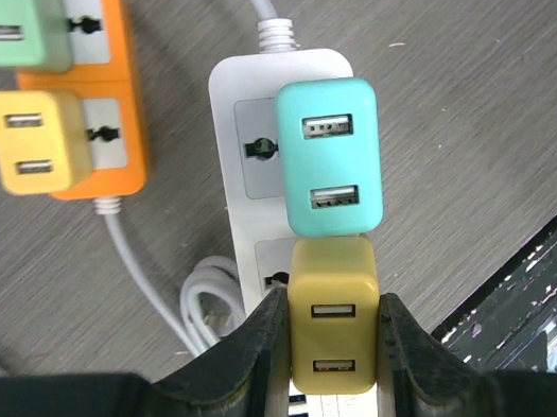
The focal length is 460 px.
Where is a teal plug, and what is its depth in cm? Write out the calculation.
Pixel: (327, 119)
Opposite edges: (323, 79), (336, 235)
Span in pixels = √((336 - 323)² + (235 - 79)²) = 157 px
Physical span ≈ 4.0 cm
Depth = focal length · physical span / span in pixels = 460 · 4.0 / 157 = 11.7 cm
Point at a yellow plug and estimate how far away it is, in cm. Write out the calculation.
Pixel: (33, 118)
Opposite edges: (29, 90), (47, 192)
Span in pixels = √((47 - 29)² + (192 - 90)²) = 104 px
Physical span ≈ 3.9 cm
Depth = focal length · physical span / span in pixels = 460 · 3.9 / 104 = 17.2 cm
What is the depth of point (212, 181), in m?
0.273
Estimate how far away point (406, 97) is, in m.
0.290
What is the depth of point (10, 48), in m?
0.167
